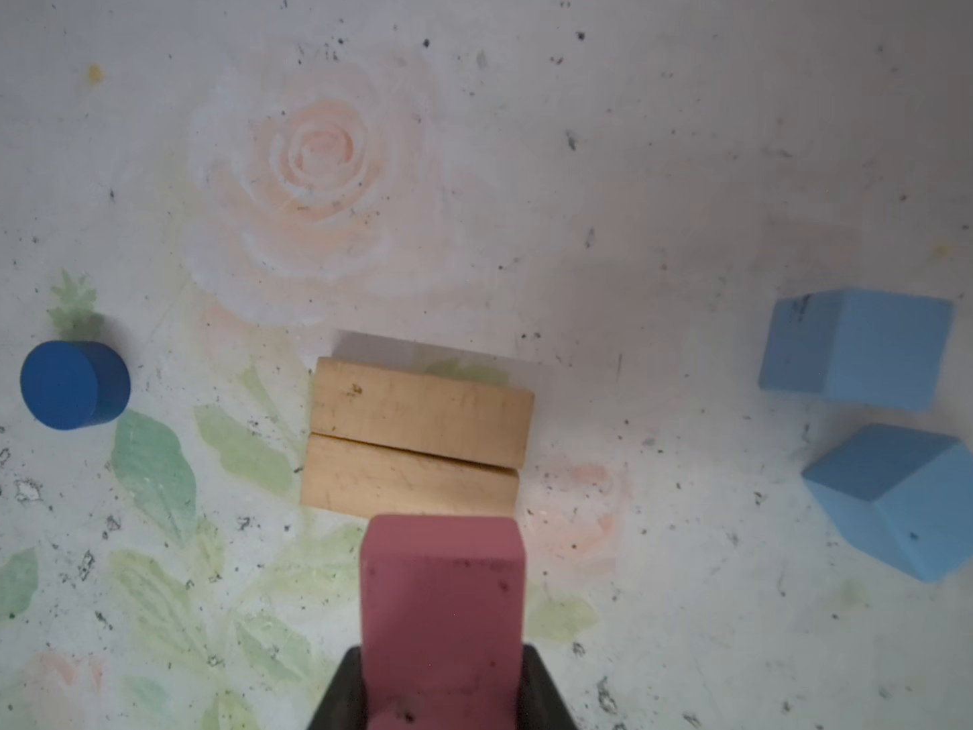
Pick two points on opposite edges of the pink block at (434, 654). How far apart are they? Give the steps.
Actual span ≈ 2.8 cm
Edge pixels: (361, 654), (521, 654)
Span in pixels = 521 - 361 = 160 px
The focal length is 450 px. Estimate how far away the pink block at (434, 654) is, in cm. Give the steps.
Depth = focal length * actual span / span in pixels = 450 * 2.8 / 160 = 7.9 cm
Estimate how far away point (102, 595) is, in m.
0.186
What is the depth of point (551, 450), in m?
0.166
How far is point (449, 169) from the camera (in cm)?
15.7
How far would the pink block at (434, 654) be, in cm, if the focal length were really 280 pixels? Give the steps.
Depth = focal length * actual span / span in pixels = 280 * 2.8 / 160 = 4.9 cm
